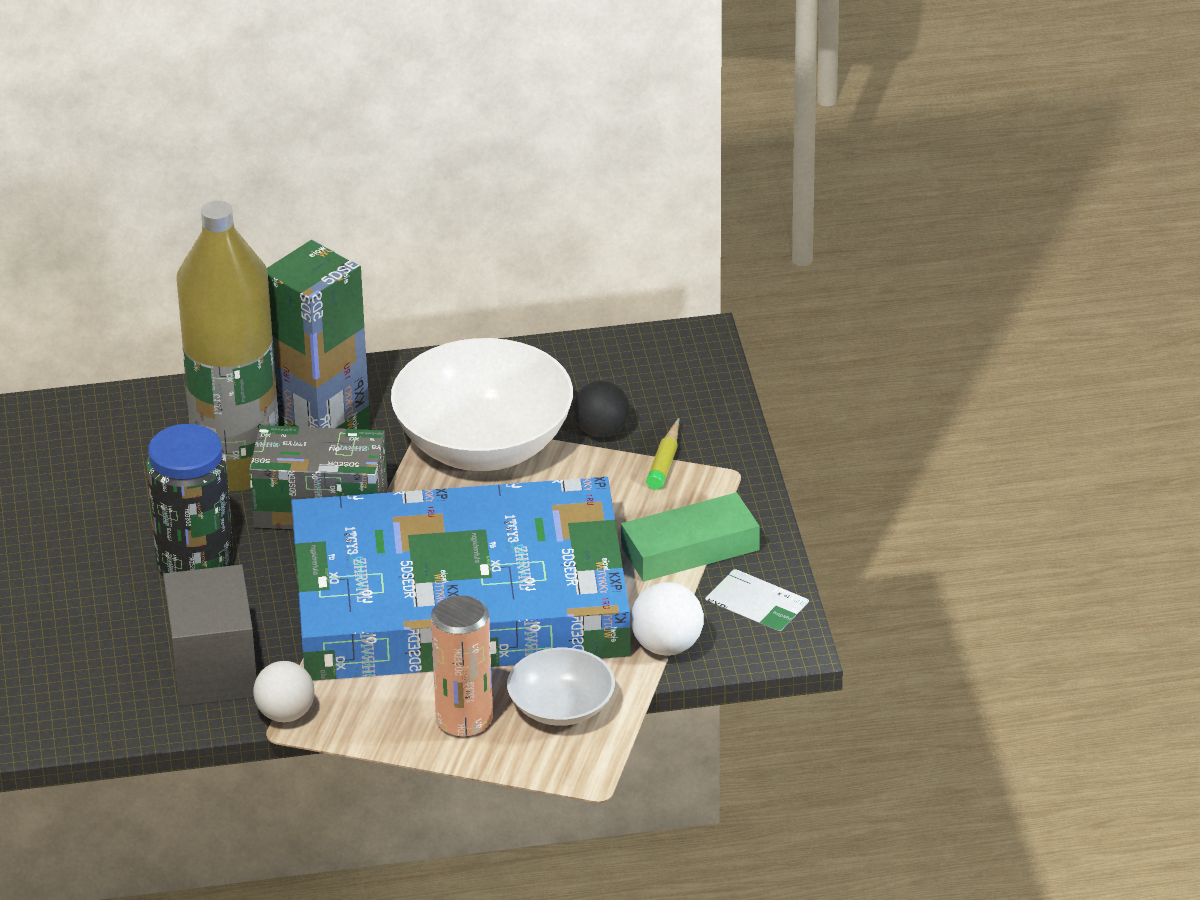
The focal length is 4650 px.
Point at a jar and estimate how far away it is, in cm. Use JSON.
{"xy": [189, 499], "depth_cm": 441.0}
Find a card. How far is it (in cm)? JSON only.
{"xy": [757, 600], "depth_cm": 445.2}
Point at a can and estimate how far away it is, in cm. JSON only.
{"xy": [462, 665], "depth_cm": 424.5}
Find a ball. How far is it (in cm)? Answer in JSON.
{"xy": [601, 408], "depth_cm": 460.9}
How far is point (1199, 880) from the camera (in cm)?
534.1
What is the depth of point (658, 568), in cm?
447.1
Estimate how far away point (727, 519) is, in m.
4.50
